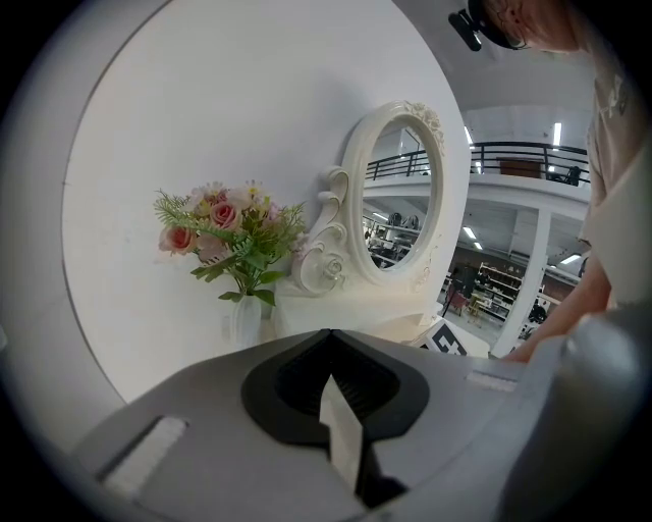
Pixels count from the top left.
Seen from the camera, the spot at pixel 299,297 lies at a depth of 38.0 cm.
Given the spot at pixel 392,337 and the spot at pixel 240,267, the farther one from the lens is the spot at pixel 392,337.
The distance from the spot at pixel 410,188 to the spot at pixel 397,280 is 372.9 cm.
The distance from the spot at pixel 392,337 to the spot at pixel 460,300 is 459.0 cm.
In camera coordinates, the spot at pixel 433,277 has a depth of 71.2 cm.
